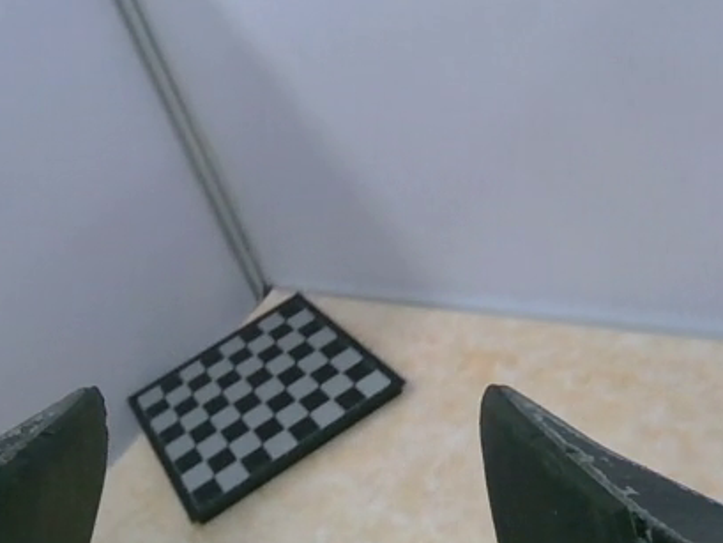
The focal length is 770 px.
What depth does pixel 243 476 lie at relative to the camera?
0.925 metres

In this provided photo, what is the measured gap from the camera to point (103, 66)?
106.7 centimetres

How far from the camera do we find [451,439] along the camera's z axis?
0.903m

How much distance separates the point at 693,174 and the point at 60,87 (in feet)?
2.606

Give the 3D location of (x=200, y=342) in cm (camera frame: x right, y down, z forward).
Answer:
(-26.8, 11.8, 125.5)

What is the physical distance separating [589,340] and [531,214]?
0.172 meters

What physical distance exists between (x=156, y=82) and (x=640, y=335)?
0.767 m

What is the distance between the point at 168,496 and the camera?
37.97 inches

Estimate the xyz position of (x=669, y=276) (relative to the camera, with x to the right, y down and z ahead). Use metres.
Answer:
(0.361, 0.007, 0.923)

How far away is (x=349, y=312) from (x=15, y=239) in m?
0.491

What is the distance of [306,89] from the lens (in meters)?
1.039

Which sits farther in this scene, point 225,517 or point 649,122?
point 225,517

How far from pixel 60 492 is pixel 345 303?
1090 mm

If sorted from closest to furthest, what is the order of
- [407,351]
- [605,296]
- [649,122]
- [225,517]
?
[649,122], [225,517], [605,296], [407,351]

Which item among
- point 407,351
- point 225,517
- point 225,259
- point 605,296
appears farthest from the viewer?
point 225,259

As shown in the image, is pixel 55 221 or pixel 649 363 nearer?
pixel 649 363

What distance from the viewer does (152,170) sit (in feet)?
3.778

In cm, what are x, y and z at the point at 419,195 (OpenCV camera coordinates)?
(7.7, -10.2, 104.6)

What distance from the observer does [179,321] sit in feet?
3.986

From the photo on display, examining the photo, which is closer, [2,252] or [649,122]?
[649,122]

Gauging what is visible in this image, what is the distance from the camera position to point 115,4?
107.5cm

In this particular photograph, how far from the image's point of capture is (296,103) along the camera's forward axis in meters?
1.063

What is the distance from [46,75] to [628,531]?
1059 millimetres
